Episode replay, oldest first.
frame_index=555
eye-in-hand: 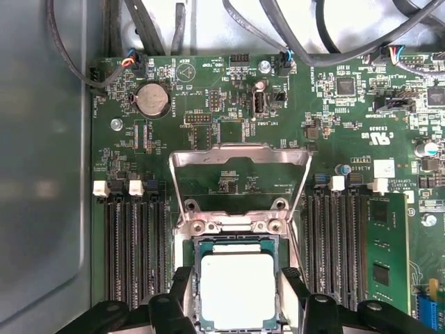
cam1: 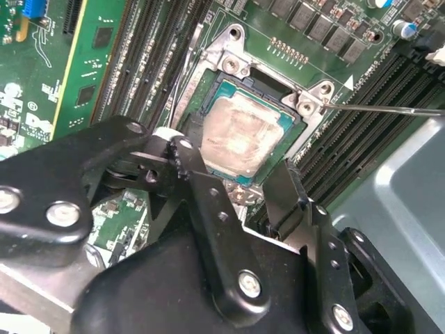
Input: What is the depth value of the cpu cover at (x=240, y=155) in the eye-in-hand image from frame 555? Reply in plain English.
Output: The cpu cover at (x=240, y=155) in the eye-in-hand image from frame 555 has a depth from the camera of 17.3 centimetres.
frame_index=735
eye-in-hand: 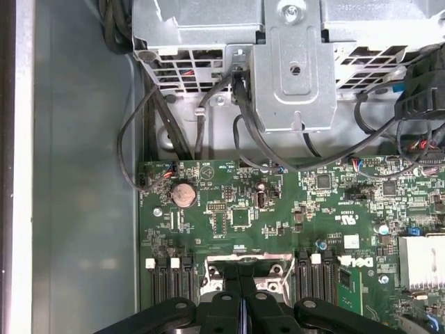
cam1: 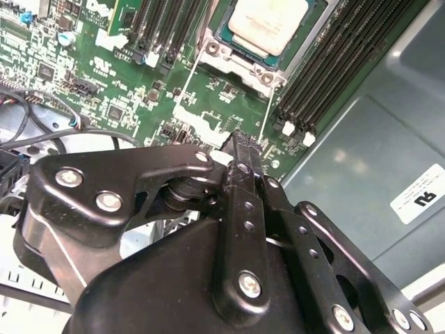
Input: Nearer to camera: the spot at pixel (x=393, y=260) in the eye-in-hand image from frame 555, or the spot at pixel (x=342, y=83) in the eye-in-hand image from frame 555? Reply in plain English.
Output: The spot at pixel (x=393, y=260) in the eye-in-hand image from frame 555 and the spot at pixel (x=342, y=83) in the eye-in-hand image from frame 555 differ in depth, and the closer of them is the spot at pixel (x=393, y=260) in the eye-in-hand image from frame 555.
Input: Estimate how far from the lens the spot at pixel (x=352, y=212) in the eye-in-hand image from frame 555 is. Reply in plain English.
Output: Measured from the camera, the spot at pixel (x=352, y=212) in the eye-in-hand image from frame 555 is 16.6 centimetres away.
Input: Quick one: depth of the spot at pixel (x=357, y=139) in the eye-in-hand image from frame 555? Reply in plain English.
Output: The estimated depth of the spot at pixel (x=357, y=139) in the eye-in-hand image from frame 555 from the camera is 17.4 centimetres.
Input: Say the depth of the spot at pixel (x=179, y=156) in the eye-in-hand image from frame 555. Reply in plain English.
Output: The estimated depth of the spot at pixel (x=179, y=156) in the eye-in-hand image from frame 555 from the camera is 17.1 centimetres.
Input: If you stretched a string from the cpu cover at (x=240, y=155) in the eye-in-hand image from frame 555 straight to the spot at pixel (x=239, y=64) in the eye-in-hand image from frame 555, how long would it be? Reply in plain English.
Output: The straight-line distance between the cpu cover at (x=240, y=155) in the eye-in-hand image from frame 555 and the spot at pixel (x=239, y=64) in the eye-in-hand image from frame 555 is 5.8 centimetres.
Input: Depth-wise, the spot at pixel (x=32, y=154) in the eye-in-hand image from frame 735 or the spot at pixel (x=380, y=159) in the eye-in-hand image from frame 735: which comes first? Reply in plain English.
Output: Comparing the spot at pixel (x=32, y=154) in the eye-in-hand image from frame 735 and the spot at pixel (x=380, y=159) in the eye-in-hand image from frame 735, the smaller distance from the camera belongs to the spot at pixel (x=32, y=154) in the eye-in-hand image from frame 735.
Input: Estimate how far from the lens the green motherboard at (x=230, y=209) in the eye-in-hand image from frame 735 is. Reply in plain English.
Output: From where the picture was taken, the green motherboard at (x=230, y=209) in the eye-in-hand image from frame 735 is about 24.1 centimetres away.
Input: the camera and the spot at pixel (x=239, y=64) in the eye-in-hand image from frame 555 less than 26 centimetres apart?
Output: Yes.
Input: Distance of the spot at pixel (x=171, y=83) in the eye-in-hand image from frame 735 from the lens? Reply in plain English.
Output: The estimated depth of the spot at pixel (x=171, y=83) in the eye-in-hand image from frame 735 from the camera is 22.7 centimetres.
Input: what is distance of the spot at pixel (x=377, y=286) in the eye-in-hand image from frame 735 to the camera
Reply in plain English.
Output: The camera sees the spot at pixel (x=377, y=286) in the eye-in-hand image from frame 735 at a depth of 23.8 centimetres.
